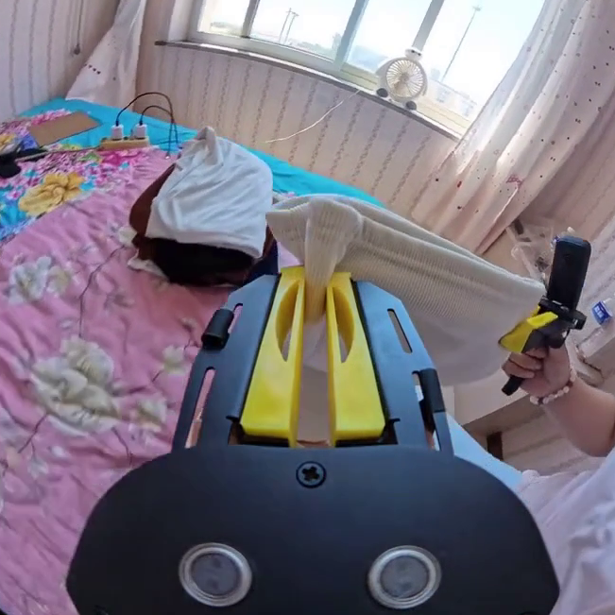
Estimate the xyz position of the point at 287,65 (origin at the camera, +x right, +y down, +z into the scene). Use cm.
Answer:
(-13.2, -129.9, 105.6)

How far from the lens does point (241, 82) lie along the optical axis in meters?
1.161

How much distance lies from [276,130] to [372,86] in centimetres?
62.6

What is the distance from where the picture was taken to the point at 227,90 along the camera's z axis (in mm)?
1204

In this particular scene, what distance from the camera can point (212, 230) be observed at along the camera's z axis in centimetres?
45.9

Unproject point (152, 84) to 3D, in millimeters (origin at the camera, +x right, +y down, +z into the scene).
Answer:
(-1092, -1436, 1196)

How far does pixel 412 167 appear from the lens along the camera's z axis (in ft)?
4.279

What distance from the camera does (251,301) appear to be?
0.328 feet

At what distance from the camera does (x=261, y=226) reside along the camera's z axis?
1.654 feet

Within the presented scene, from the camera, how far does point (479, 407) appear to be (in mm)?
1176

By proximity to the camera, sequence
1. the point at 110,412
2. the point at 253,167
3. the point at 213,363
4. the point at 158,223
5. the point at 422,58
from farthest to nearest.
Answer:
the point at 422,58 → the point at 253,167 → the point at 158,223 → the point at 110,412 → the point at 213,363

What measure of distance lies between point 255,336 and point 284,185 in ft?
2.885

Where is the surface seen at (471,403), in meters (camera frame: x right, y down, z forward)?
(0.871, 0.551, 1.236)

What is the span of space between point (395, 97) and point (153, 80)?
62.51 inches

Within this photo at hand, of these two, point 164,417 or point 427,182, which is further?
point 427,182

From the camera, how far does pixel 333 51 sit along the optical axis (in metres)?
1.082

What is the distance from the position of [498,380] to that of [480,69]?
1.703 meters

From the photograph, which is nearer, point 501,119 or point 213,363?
point 213,363

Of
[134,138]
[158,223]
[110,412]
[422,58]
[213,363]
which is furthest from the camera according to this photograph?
[422,58]

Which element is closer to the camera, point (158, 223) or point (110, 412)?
point (110, 412)

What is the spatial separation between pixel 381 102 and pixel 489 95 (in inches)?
23.37

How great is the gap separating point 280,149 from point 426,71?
991mm

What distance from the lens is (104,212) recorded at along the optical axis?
55.1 cm
